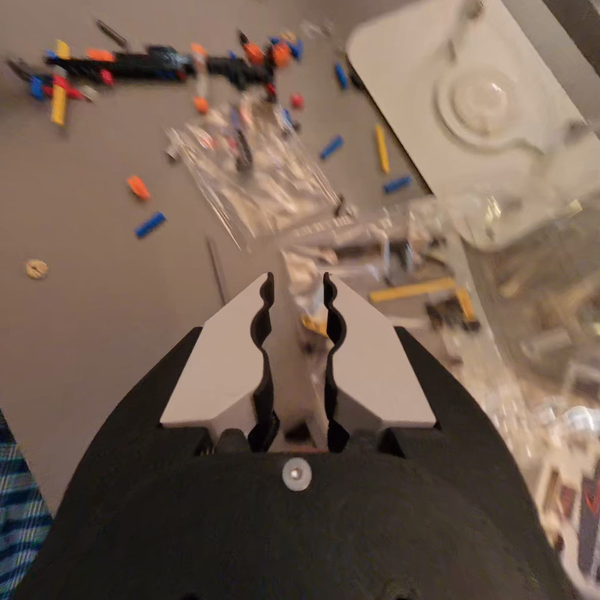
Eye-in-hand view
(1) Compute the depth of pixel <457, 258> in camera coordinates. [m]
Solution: 0.208 m.
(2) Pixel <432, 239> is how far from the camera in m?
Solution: 0.209 m.
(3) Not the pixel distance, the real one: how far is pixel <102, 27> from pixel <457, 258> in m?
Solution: 0.346 m.
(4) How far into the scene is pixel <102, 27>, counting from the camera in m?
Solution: 0.205 m.
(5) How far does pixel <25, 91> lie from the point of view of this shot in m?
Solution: 0.197 m.
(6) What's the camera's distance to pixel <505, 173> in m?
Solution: 0.218 m.
